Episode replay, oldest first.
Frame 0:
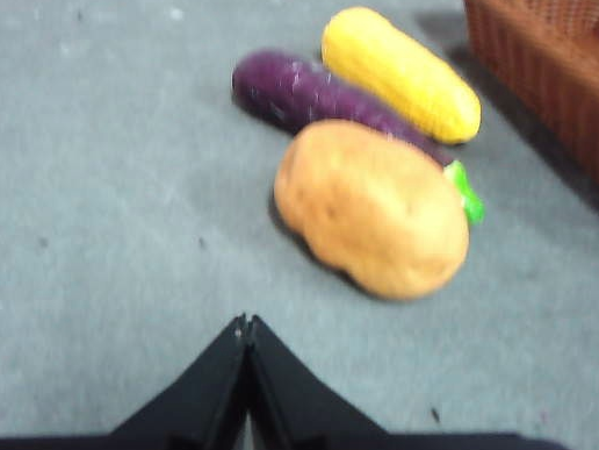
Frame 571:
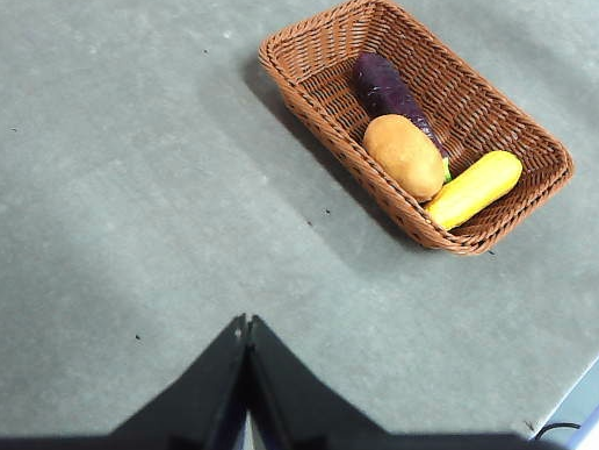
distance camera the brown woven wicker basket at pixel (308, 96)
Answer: 19.8 inches
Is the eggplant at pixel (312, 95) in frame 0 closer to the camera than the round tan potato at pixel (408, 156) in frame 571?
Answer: Yes
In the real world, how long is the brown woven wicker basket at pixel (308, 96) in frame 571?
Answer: 11.5 inches
